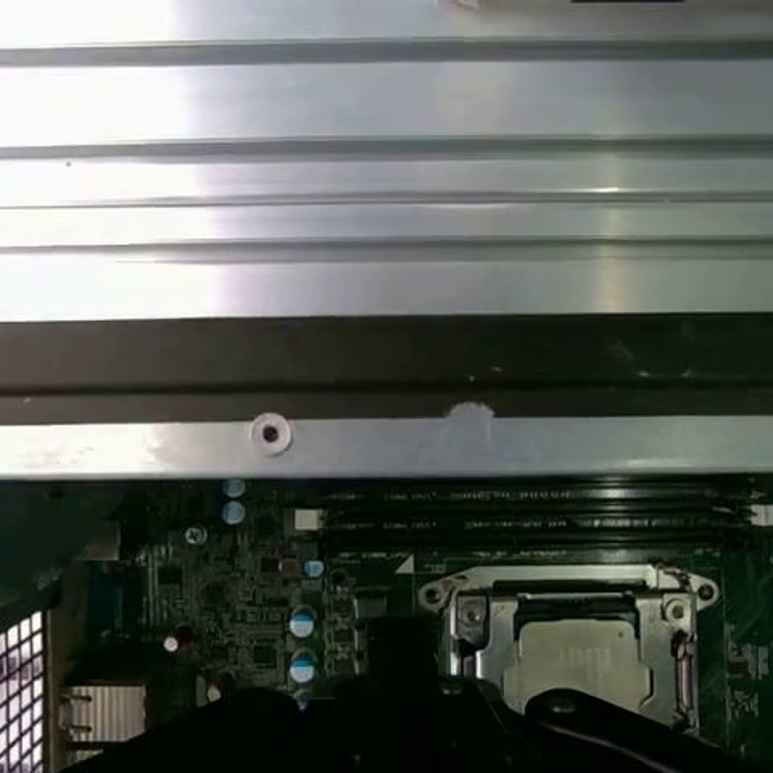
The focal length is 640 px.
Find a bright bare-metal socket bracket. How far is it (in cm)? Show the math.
Position in the image: (598, 628)
Edge pixels: (446, 622), (694, 649)
Span in the image = √((694 − 446)² + (649 − 622)²) = 249 px
Actual span ≈ 8.4 cm
Distance = focal length × actual span ÷ span in the image = 640 × 8.4 ÷ 249 = 21.6 cm
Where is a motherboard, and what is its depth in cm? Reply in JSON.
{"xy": [702, 603], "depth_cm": 21.8}
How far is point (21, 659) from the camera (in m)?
0.171
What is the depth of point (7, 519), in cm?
11.8
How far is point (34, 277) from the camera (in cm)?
24.7
